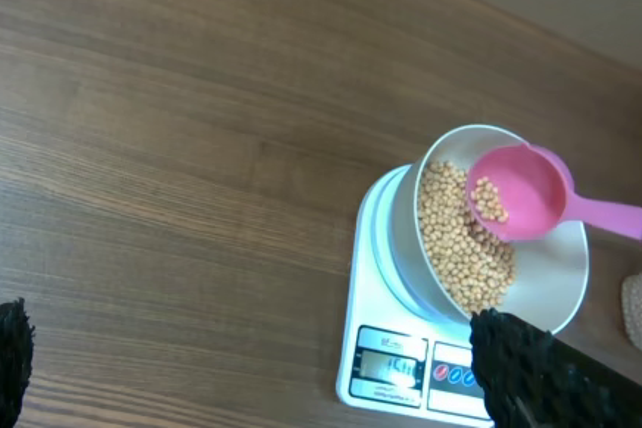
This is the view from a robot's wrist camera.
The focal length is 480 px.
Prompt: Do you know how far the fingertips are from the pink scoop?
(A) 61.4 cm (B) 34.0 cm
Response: B

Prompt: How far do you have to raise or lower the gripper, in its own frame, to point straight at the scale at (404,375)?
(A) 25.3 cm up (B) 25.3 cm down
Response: B

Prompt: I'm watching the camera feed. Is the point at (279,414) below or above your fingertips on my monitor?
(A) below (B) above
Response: A

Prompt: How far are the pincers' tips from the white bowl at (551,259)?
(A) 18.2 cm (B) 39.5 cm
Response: B

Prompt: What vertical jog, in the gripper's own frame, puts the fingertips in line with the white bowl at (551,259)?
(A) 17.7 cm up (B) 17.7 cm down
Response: B

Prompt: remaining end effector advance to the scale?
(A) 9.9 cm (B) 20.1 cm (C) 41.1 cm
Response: B

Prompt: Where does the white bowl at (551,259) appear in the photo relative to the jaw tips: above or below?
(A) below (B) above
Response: B

